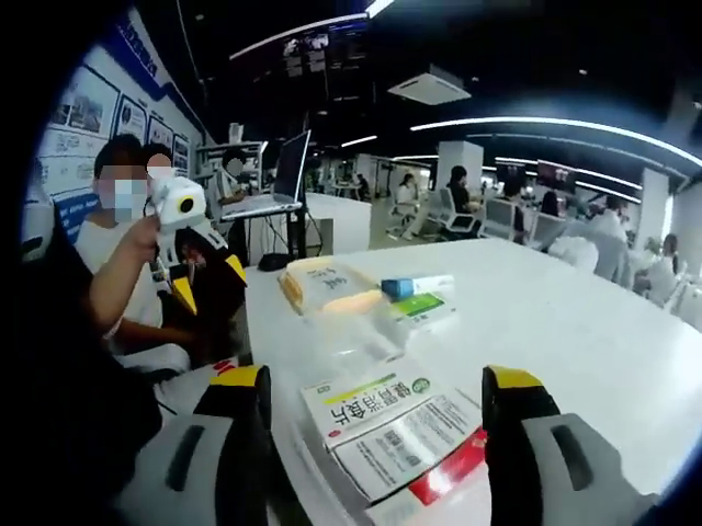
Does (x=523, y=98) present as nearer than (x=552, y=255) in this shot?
No

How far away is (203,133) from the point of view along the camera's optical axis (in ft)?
10.02

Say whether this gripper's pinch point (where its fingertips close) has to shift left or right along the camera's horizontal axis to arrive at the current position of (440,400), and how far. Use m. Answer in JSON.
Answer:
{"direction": "right", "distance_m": 0.046}

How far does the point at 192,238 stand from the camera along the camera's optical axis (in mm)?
259

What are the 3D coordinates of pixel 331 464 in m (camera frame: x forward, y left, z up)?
(0.151, 0.038, -0.177)

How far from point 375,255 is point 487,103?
12.530ft

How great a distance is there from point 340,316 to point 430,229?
352.0cm

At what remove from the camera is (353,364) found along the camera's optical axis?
0.28m

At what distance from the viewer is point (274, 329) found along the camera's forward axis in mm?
334

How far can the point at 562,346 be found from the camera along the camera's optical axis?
29.9 centimetres

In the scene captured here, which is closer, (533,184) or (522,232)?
(522,232)

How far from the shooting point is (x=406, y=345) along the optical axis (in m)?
0.32

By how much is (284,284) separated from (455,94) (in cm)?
354.4

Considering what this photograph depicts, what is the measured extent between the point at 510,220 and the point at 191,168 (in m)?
5.02

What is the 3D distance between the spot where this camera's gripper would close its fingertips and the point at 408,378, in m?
0.09

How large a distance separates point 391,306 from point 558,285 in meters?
0.59

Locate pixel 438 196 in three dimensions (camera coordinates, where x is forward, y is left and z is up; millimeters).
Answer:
(3335, -967, 1070)

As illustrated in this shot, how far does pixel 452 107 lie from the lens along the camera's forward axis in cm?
326.6

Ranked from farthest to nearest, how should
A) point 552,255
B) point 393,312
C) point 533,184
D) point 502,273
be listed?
point 533,184 → point 552,255 → point 502,273 → point 393,312

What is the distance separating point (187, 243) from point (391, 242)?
348.2 centimetres

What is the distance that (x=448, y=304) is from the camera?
0.39 m

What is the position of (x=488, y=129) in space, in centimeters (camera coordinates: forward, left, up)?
(365.2, -227.6, 274.3)

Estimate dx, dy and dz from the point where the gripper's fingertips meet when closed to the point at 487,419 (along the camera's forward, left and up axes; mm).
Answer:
(-56, -35, -7)

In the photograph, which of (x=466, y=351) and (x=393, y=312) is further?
(x=393, y=312)

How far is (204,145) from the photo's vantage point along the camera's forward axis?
128.14 inches

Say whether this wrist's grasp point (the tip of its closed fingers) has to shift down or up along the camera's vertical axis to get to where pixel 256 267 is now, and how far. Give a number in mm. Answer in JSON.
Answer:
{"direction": "up", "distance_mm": 53}

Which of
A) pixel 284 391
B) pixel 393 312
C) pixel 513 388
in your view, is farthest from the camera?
pixel 393 312
